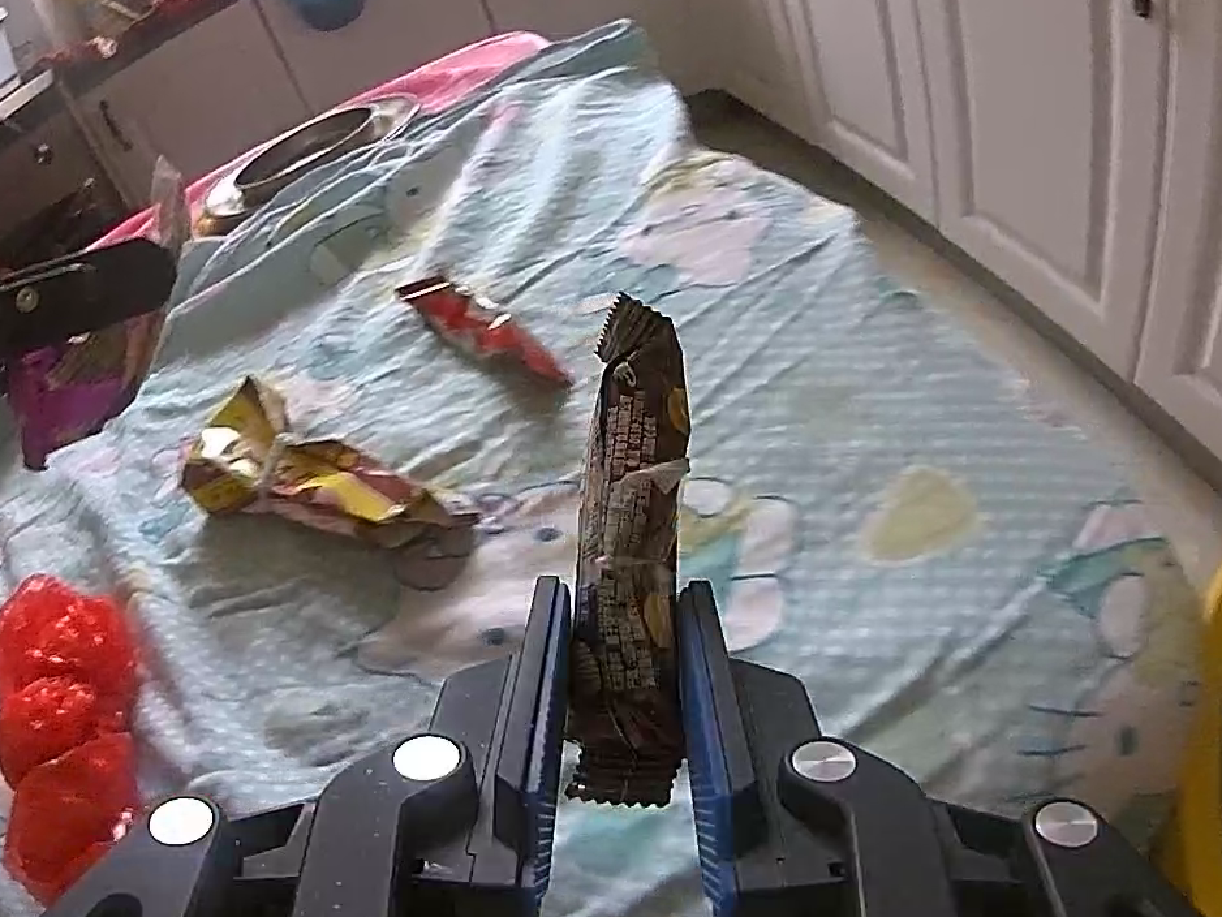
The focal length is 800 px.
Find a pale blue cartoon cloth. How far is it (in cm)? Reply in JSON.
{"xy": [900, 532], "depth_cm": 21.6}
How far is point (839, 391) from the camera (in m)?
0.261
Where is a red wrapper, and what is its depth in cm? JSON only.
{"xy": [459, 314], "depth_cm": 33.8}
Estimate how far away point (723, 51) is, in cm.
154.7
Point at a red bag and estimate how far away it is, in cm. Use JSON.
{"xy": [76, 803], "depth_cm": 17.7}
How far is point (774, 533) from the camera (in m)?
0.230
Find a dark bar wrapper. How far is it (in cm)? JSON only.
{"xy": [625, 667], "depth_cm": 11.0}
